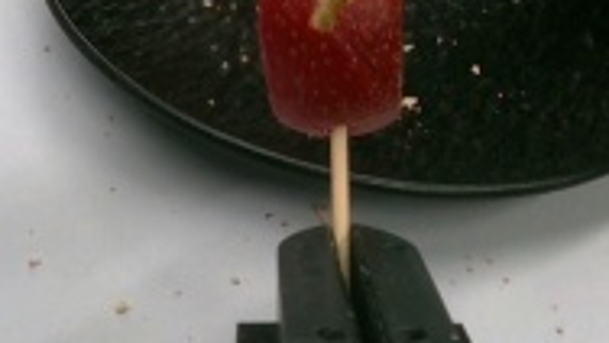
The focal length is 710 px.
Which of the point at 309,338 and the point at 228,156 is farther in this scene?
the point at 228,156

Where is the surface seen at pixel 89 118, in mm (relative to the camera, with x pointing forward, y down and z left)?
(193, -15, 59)

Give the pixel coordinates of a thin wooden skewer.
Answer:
[335,173]

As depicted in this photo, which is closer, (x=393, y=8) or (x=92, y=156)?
(x=393, y=8)

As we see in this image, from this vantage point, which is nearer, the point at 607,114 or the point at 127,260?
the point at 127,260

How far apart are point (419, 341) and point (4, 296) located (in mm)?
111

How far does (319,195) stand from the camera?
0.187 m

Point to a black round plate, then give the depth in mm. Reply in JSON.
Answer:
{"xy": [558, 53], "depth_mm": 227}

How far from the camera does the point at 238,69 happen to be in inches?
7.70

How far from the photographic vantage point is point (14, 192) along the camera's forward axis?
0.172 metres

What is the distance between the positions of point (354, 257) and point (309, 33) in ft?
0.102

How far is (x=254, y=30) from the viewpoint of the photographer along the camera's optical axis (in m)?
0.213

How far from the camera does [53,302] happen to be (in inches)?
6.03

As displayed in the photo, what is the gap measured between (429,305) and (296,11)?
4.4 centimetres

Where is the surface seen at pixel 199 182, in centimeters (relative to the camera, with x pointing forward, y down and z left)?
(18.3, 0.3, 2.8)

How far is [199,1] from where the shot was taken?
0.216 metres

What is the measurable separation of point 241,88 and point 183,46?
22 mm

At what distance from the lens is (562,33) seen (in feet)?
0.769

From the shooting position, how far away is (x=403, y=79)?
208 millimetres
